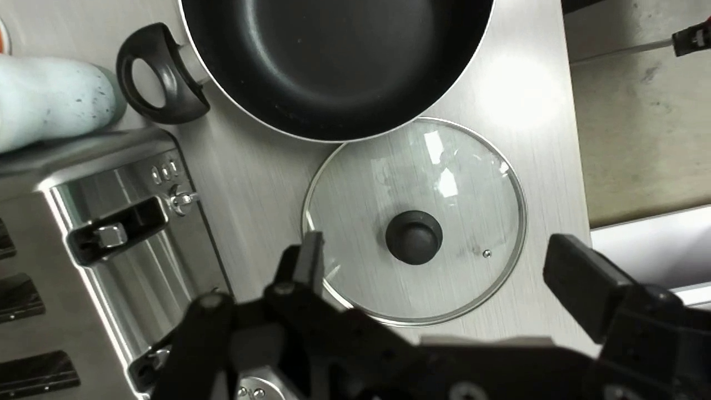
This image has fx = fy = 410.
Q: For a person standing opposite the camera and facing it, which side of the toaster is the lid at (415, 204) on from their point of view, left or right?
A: Left
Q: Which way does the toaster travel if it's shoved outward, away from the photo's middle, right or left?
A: Left
